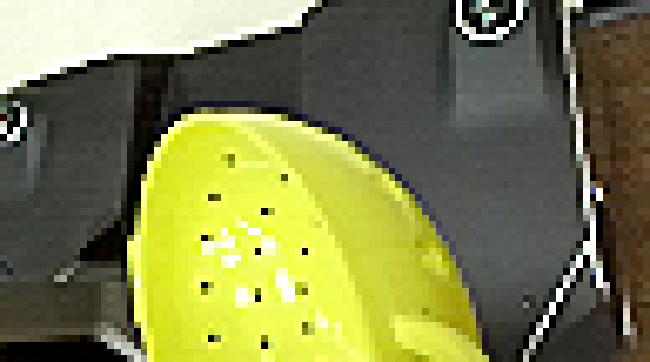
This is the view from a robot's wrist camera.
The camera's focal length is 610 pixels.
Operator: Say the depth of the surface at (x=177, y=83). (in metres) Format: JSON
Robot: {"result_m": 0.678}
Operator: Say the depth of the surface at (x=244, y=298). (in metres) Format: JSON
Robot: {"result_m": 0.208}
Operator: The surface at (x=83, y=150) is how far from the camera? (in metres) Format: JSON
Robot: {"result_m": 0.647}
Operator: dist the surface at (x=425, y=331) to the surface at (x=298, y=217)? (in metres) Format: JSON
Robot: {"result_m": 0.091}
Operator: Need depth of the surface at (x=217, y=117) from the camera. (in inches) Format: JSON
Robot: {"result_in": 7.0}
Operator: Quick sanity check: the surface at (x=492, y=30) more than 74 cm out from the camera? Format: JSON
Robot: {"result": false}
